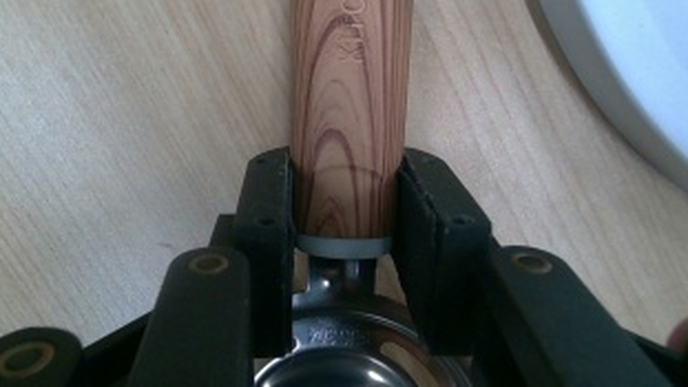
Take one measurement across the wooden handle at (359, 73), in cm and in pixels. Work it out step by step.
Physical size ≈ 2.0 cm
Edge pixels: (292, 72), (407, 74)
Apparent size = √((407 − 292)² + (74 − 72)²) = 115 px
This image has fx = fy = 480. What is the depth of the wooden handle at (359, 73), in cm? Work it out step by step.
Depth = focal length × physical size / apparent size = 480 × 2.0 / 115 = 8.3 cm
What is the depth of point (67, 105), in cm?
10.5
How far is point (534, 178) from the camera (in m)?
0.108
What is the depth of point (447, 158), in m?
0.108
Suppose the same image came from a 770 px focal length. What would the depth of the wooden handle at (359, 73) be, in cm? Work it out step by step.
Depth = focal length × physical size / apparent size = 770 × 2.0 / 115 = 13.4 cm
